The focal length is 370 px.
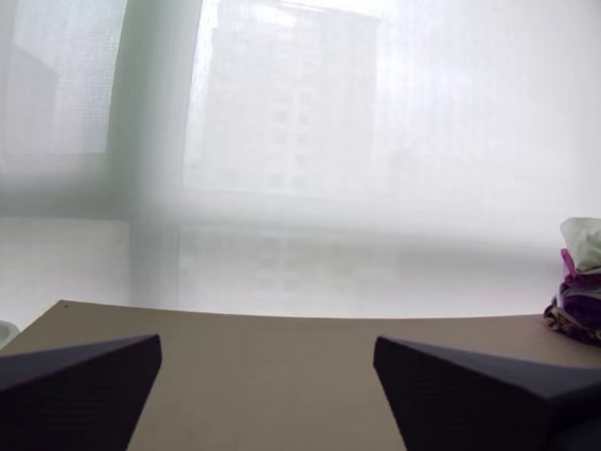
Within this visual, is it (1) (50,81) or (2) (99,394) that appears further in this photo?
(1) (50,81)

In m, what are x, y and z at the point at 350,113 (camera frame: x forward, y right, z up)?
(0.617, 0.089, 0.197)

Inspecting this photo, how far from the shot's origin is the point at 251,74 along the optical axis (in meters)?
0.573

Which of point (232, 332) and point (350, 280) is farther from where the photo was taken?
point (350, 280)

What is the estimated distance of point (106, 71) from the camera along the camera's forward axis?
0.514m

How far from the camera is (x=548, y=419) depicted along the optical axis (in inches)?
1.67

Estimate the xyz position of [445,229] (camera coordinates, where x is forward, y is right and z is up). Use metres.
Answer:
(0.685, 0.288, -0.005)

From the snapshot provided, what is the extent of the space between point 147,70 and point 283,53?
0.753ft

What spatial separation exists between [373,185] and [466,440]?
599 millimetres

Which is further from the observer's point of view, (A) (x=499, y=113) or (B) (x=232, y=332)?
(A) (x=499, y=113)

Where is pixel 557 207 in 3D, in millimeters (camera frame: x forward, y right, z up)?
(756, 648, 58)

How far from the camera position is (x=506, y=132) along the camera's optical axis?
69.3 centimetres

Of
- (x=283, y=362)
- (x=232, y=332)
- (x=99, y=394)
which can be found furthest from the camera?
(x=232, y=332)

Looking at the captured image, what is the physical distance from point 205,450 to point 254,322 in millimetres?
289

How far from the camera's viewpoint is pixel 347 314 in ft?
2.165

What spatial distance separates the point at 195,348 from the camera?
0.420 metres

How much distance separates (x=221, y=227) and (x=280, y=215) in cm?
10.1

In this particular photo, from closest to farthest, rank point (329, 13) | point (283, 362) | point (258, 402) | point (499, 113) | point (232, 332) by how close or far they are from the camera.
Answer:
point (258, 402), point (283, 362), point (232, 332), point (329, 13), point (499, 113)

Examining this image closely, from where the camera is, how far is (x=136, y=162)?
551 millimetres

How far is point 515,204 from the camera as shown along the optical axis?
0.720 meters

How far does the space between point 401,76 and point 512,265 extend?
48.2cm

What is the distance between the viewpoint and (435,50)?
0.635m

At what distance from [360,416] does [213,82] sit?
20.74 inches
